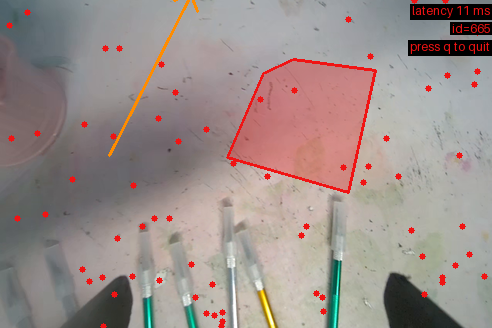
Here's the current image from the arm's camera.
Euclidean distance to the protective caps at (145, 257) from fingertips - 164 mm
